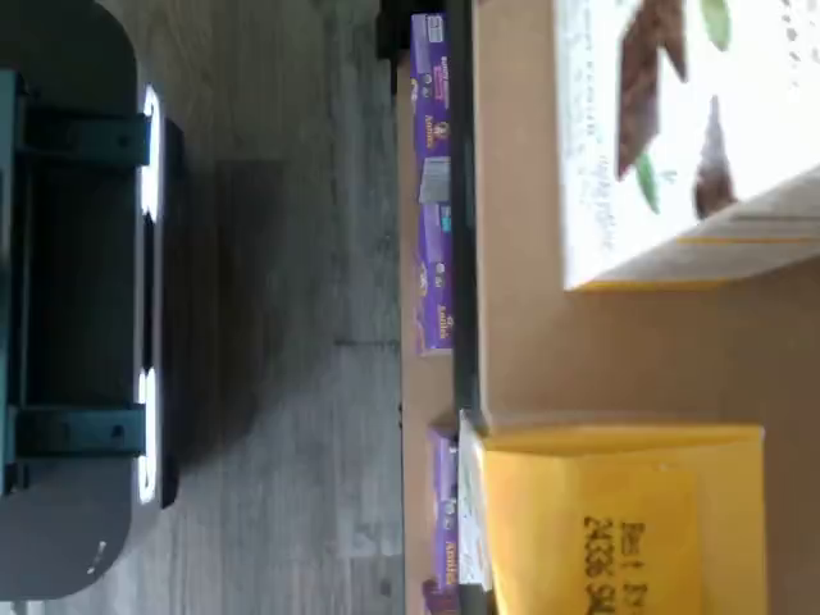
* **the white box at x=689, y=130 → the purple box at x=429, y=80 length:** 60.9 centimeters
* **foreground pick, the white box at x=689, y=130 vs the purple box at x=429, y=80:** the white box
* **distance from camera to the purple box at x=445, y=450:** 70.3 centimeters
